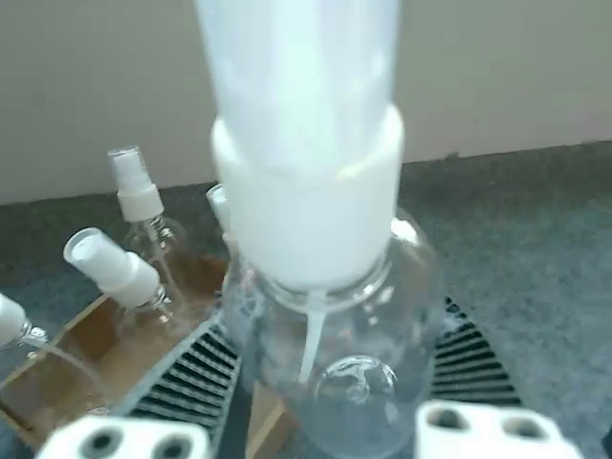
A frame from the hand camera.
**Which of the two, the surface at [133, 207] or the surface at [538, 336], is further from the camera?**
the surface at [538, 336]

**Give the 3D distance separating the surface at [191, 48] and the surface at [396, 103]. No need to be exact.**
approx. 204 millimeters

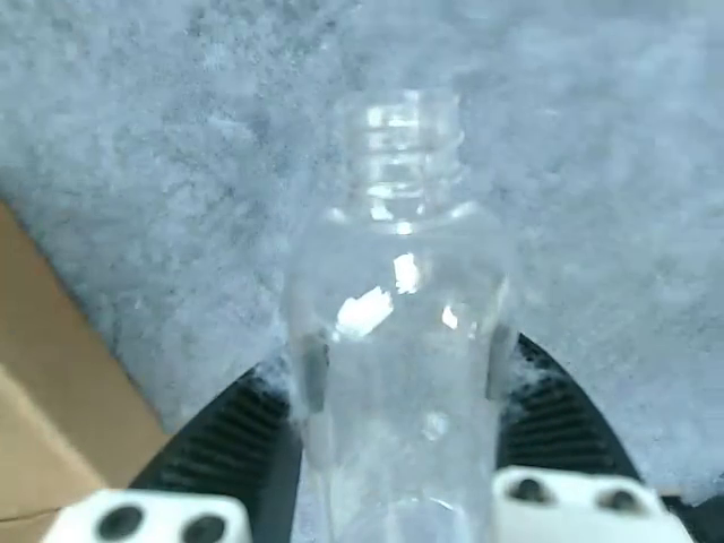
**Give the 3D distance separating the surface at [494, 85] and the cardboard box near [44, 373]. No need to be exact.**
approx. 146 millimeters

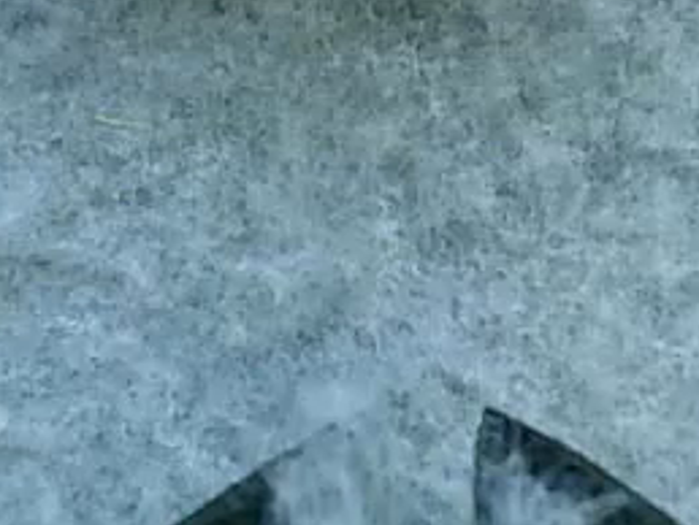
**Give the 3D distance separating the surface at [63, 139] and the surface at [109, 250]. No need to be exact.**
approx. 14 millimeters

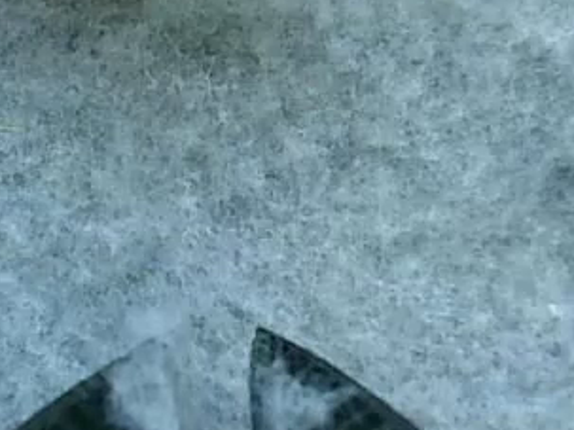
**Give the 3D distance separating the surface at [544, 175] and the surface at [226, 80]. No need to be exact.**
approx. 52 millimeters

